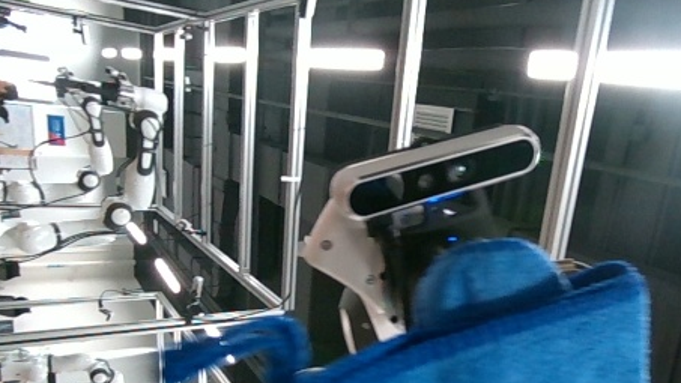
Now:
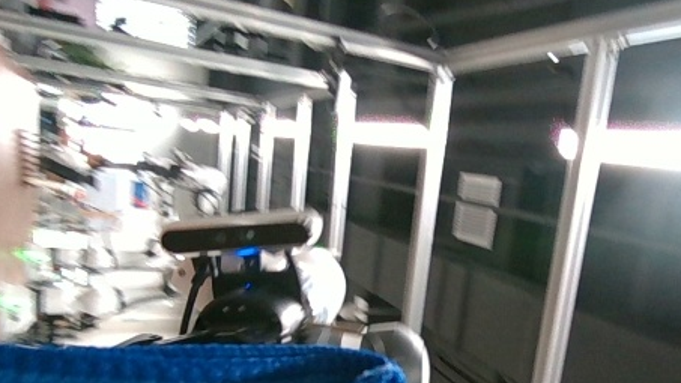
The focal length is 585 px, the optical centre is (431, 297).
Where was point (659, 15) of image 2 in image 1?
out of view
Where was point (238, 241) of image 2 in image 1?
moved
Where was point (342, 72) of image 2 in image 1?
out of view
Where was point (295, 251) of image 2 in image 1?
moved
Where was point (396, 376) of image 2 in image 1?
moved
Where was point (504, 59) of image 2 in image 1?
out of view
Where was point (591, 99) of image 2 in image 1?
out of view
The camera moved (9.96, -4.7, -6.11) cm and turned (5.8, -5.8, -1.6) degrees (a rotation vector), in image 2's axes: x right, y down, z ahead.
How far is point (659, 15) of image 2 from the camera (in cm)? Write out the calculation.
In image 1: out of view, so can't triangulate
Depth by eye ≈ 95.8 cm
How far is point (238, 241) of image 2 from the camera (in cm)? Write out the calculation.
In image 1: it moved, so can't triangulate
Depth by eye ≈ 35.4 cm
